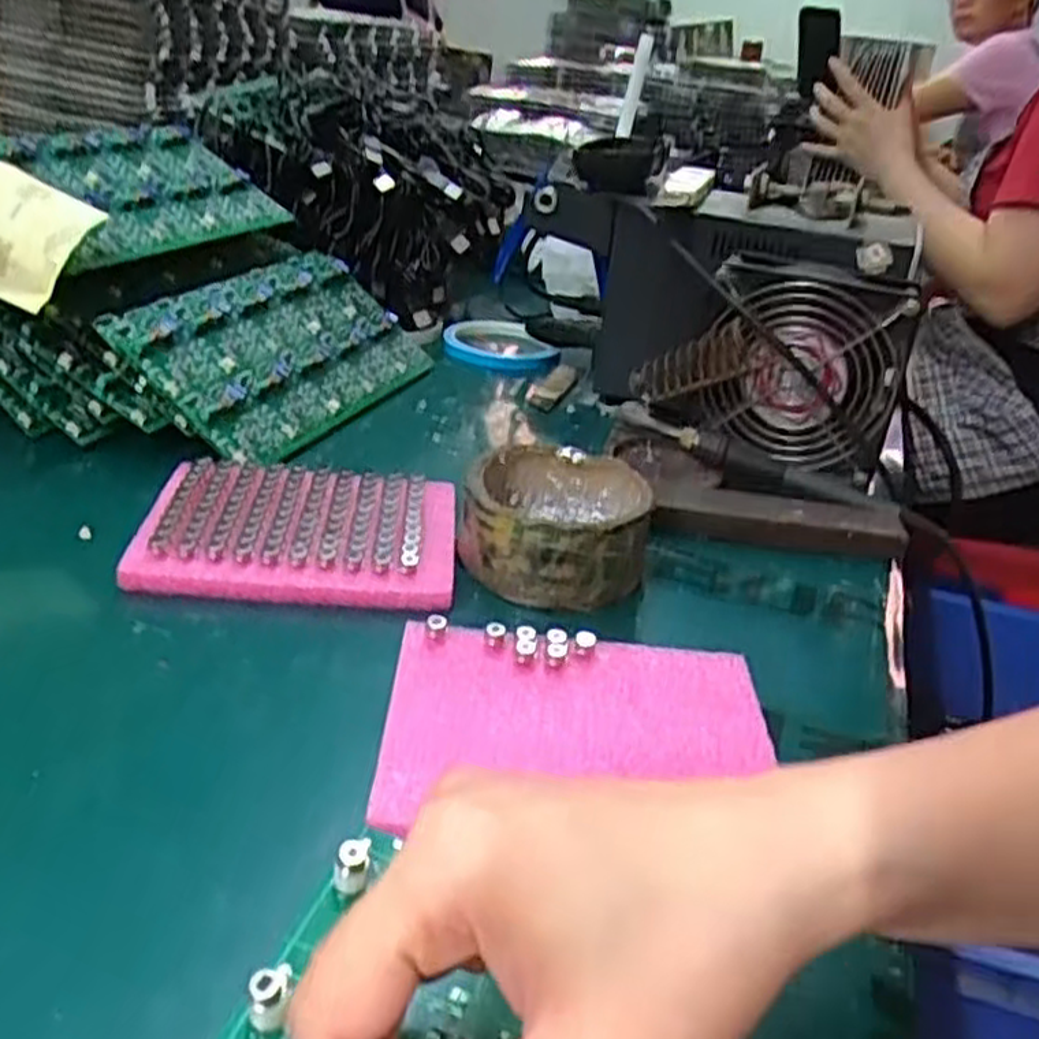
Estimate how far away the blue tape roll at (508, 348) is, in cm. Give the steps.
Edges: (444, 331), (558, 360)
Actual size: about 9.2 cm
Size in pixels = sqrt((558 - 444)^2 + (360 - 331)^2) = 118 px
Focal length: about 960 px
Distance = focal length * actual size / size in pixels = 960 * 9.2 / 118 = 74.8 cm
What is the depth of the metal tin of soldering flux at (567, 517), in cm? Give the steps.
Edges: (457, 525), (650, 525)
Actual size: about 9.2 cm
Size in pixels = 650 - 457 = 193 px
Distance = focal length * actual size / size in pixels = 960 * 9.2 / 193 = 45.8 cm
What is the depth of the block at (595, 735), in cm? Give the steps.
Edges: (365, 815), (772, 740)
Actual size: about 15.5 cm
Size in pixels = sqrt((772 - 365)^2 + (815 - 740)^2) = 414 px
Distance = focal length * actual size / size in pixels = 960 * 15.5 / 414 = 35.9 cm
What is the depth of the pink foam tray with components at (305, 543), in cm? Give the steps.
Edges: (140, 524), (454, 547)
Actual size: about 15.0 cm
Size in pixels = sqrt((454 - 140)^2 + (547 - 524)^2) = 315 px
Distance = focal length * actual size / size in pixels = 960 * 15.0 / 315 = 45.7 cm
